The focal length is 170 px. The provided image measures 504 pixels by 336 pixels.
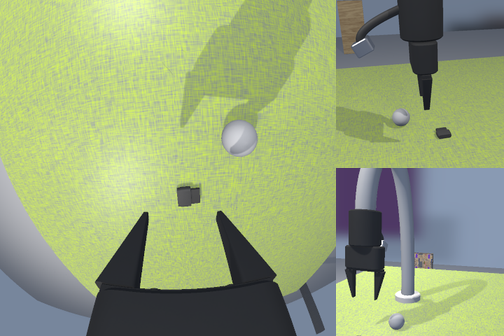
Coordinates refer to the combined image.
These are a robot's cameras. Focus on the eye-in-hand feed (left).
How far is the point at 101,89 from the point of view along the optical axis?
0.168 meters

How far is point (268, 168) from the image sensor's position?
8.28 inches

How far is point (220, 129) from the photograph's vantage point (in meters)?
0.189

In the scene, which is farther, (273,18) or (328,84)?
(328,84)

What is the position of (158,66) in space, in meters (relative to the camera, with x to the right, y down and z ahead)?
(-0.010, -0.105, 0.159)

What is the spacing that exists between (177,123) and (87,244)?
0.921ft

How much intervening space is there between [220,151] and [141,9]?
18.8cm

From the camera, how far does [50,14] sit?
0.117 meters

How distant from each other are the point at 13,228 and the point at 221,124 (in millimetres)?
2256

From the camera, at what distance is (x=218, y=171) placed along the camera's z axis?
0.701 ft

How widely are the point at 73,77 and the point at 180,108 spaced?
0.129 meters

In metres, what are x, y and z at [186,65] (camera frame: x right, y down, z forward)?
(0.019, -0.106, 0.157)

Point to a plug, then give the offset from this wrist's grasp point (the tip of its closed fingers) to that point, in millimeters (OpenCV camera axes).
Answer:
(187, 196), offset (14, -2, 85)

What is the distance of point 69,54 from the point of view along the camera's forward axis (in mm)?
147

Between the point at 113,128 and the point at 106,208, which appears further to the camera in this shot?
the point at 106,208

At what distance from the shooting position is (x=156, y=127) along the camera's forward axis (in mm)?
189

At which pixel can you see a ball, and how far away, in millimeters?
(239, 138), 154 millimeters

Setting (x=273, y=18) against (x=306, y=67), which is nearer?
(x=273, y=18)

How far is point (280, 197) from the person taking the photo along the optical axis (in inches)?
9.21
